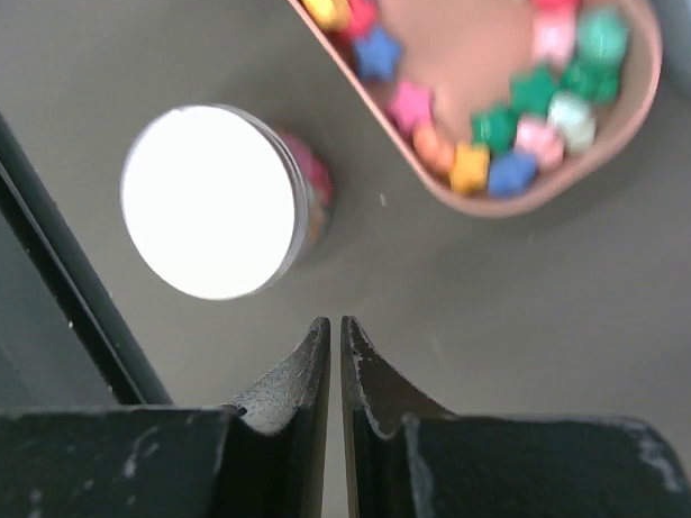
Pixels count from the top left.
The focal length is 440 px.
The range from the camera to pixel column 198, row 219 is 0.192 m.
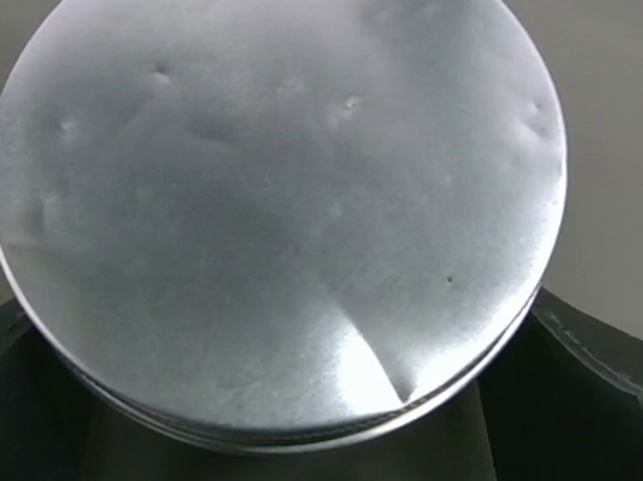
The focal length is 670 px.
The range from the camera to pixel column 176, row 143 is 0.090 m.
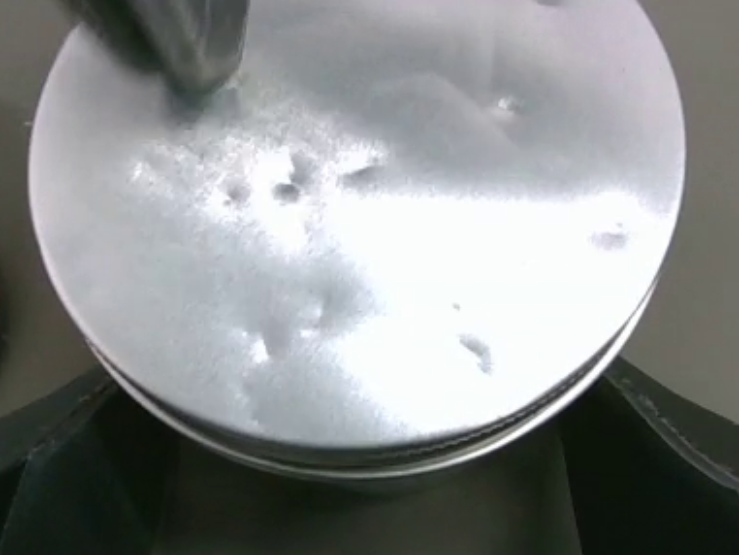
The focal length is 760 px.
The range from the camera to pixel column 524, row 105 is 0.090 m.
